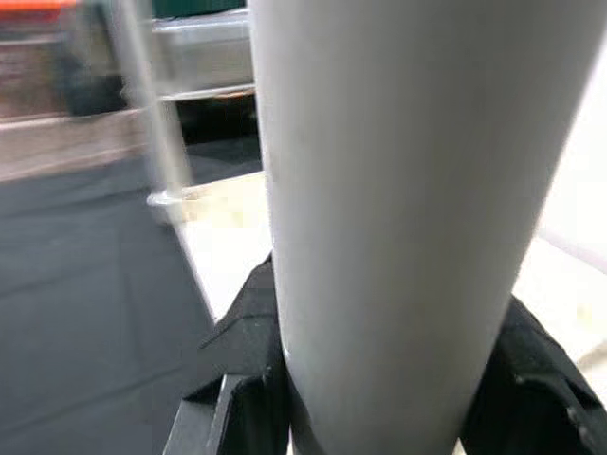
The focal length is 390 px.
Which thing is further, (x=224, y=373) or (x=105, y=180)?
(x=105, y=180)

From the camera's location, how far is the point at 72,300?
1.346ft

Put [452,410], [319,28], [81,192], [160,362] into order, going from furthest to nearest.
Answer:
[81,192] → [160,362] → [452,410] → [319,28]

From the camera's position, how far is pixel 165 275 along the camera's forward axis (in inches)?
17.12

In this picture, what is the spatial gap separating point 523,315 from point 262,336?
1.83 inches

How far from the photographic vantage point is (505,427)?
61 millimetres

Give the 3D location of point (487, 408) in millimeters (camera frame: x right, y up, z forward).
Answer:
(30, -30, 63)

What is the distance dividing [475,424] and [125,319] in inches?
15.18

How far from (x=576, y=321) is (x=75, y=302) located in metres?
0.47

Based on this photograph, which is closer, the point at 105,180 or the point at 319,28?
the point at 319,28

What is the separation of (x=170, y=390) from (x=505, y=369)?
31.8 centimetres

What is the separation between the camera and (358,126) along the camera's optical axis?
0.04 m

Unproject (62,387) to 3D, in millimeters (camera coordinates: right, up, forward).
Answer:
(-204, -138, 326)

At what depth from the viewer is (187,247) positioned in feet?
1.39

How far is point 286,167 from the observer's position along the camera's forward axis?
5.2cm

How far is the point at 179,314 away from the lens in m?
0.39

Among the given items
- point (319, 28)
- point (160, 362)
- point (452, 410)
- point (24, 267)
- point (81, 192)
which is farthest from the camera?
point (81, 192)

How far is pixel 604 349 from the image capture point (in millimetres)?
281

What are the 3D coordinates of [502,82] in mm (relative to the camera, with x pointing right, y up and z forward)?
(21, 15, 41)

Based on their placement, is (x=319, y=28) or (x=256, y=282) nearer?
(x=319, y=28)

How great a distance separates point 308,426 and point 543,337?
0.139 ft

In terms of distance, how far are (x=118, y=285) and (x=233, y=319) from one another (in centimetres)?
40.9

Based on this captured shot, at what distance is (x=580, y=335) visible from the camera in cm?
29.2
